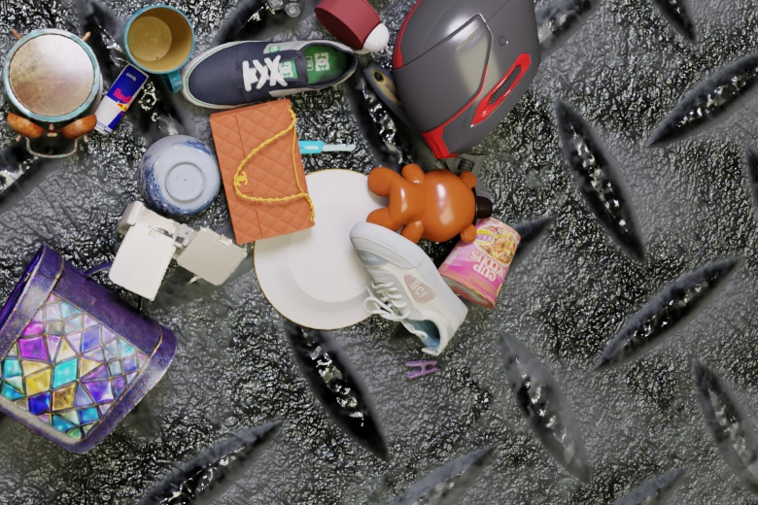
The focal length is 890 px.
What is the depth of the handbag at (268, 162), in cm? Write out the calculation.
Edge pixels: (251, 105), (279, 236)
True size ~ 17.6 cm
Apparent size = sqrt((279 - 251)**2 + (236 - 105)**2) = 134 px
Distance = focal length * true size / apparent size = 890 * 17.6 / 134 = 116.9 cm
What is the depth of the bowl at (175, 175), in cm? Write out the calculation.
Edge pixels: (180, 134), (180, 216)
True size ~ 10.7 cm
Apparent size = 216 - 134 = 82 px
Distance = focal length * true size / apparent size = 890 * 10.7 / 82 = 116.1 cm
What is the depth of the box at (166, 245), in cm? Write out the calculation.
Edge pixels: (118, 224), (235, 270)
True size ~ 15.4 cm
Apparent size = sqrt((235 - 118)**2 + (270 - 224)**2) = 126 px
Distance = focal length * true size / apparent size = 890 * 15.4 / 126 = 108.8 cm
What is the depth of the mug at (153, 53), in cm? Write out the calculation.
Edge pixels: (170, 6), (170, 90)
True size ~ 10.5 cm
Apparent size = 90 - 6 = 84 px
Distance = focal length * true size / apparent size = 890 * 10.5 / 84 = 111.2 cm
